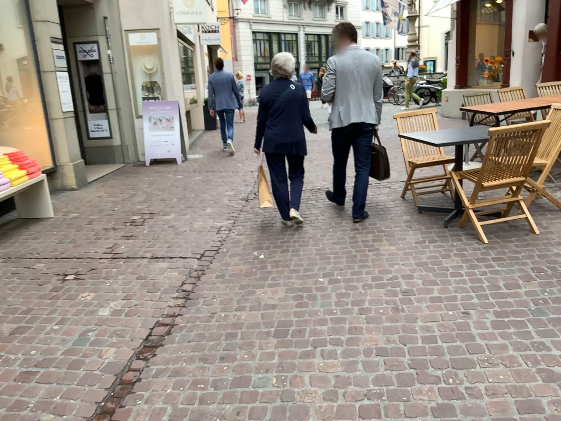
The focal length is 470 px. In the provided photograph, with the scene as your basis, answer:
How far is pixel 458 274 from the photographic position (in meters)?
3.19

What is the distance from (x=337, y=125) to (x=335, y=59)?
59cm

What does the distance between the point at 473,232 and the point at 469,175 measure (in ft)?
1.85

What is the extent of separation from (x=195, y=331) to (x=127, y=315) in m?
0.54

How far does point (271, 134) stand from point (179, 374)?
2423 mm

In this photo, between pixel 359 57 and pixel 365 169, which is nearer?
pixel 359 57

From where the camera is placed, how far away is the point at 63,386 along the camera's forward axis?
2.43 metres

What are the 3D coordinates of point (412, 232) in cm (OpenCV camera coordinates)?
(119, 19, 410)

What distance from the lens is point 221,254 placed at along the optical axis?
4043 millimetres

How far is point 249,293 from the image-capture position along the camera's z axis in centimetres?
327

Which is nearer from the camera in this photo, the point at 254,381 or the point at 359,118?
the point at 254,381

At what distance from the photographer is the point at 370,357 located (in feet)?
7.89

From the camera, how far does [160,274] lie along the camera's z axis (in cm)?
371

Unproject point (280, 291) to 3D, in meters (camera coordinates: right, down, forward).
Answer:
(0.03, 0.56, 3.25)

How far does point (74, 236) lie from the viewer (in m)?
4.70

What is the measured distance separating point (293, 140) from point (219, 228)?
1.20 m

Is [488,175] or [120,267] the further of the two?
[120,267]

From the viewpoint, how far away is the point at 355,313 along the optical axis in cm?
284

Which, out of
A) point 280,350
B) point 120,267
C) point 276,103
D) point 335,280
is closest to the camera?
point 280,350

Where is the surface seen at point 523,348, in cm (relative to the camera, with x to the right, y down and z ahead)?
(123, 68, 232)

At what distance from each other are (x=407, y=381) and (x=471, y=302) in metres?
0.86

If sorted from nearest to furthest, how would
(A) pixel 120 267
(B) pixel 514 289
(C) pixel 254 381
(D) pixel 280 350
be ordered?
(C) pixel 254 381 → (D) pixel 280 350 → (B) pixel 514 289 → (A) pixel 120 267

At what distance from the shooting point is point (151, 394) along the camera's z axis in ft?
7.65
